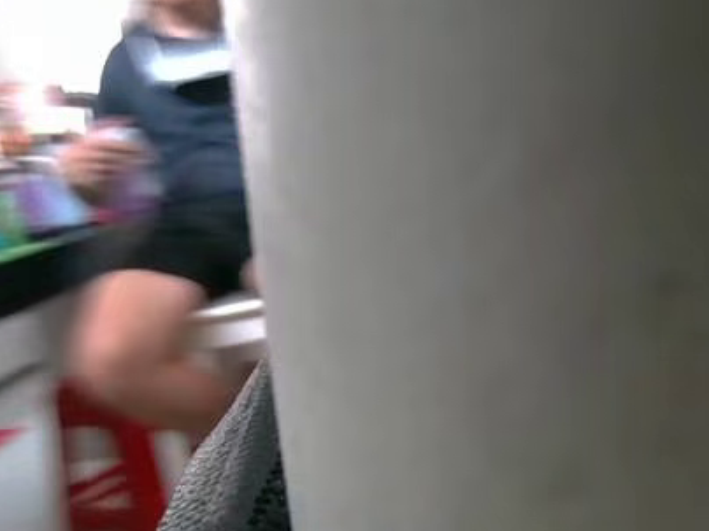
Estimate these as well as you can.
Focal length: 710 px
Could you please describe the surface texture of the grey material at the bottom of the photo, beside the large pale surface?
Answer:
It has a rough, woven-looking texture like fabric or mesh.
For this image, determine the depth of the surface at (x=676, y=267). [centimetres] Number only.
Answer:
4.3
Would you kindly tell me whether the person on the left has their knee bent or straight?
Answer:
Bent at the knee
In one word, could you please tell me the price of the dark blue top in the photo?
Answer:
Unknown
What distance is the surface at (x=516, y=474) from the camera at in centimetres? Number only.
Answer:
5.4
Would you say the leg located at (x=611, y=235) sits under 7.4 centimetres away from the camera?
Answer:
Yes
